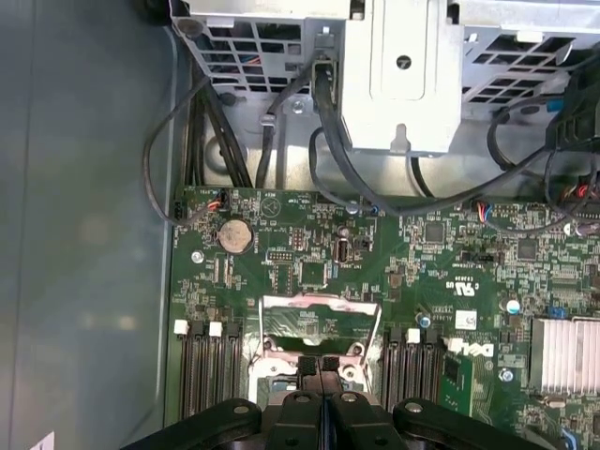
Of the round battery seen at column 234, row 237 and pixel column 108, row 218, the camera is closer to pixel column 108, row 218.
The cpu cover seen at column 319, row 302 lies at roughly 22.6 centimetres from the camera.
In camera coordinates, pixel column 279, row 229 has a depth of 23.1 centimetres.
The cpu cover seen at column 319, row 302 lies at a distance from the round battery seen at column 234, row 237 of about 6.4 centimetres.
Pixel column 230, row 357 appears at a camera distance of 22.8 centimetres.
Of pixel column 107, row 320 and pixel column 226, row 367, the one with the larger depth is pixel column 226, row 367.
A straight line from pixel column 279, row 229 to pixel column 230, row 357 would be 8.5 centimetres long.
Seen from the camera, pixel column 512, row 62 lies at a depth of 18.1 centimetres.
